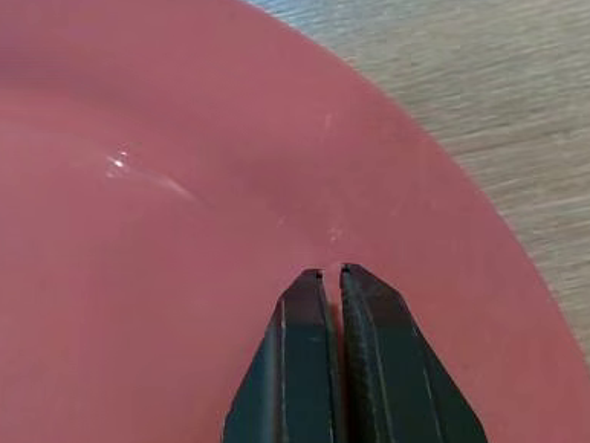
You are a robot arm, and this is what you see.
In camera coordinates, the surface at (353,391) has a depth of 7.8 centimeters.
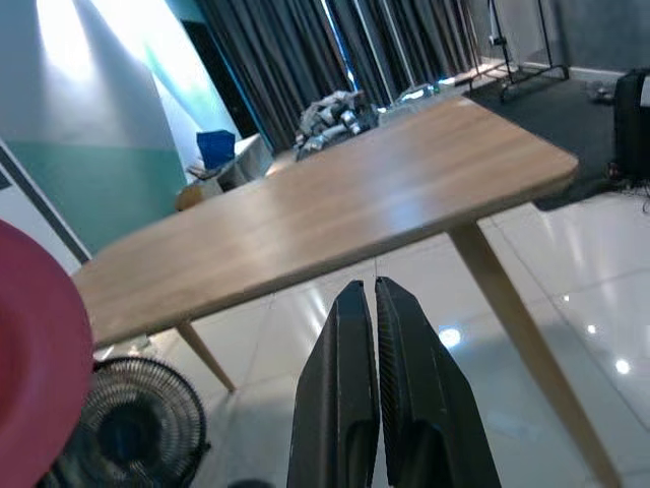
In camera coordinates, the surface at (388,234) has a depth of 43.7 centimeters.
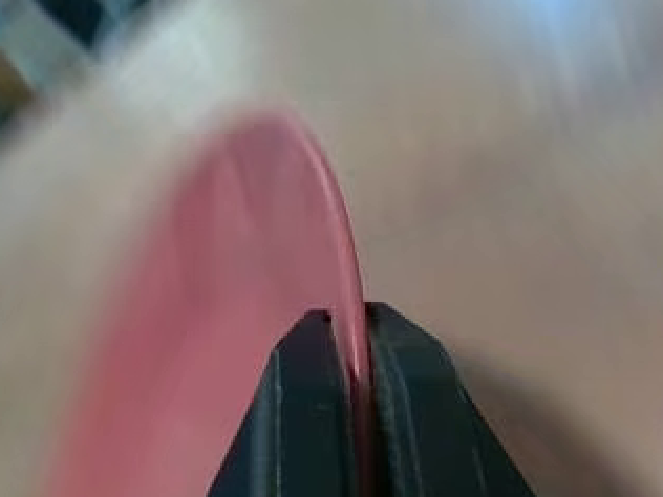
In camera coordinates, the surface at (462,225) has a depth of 20.7 centimeters.
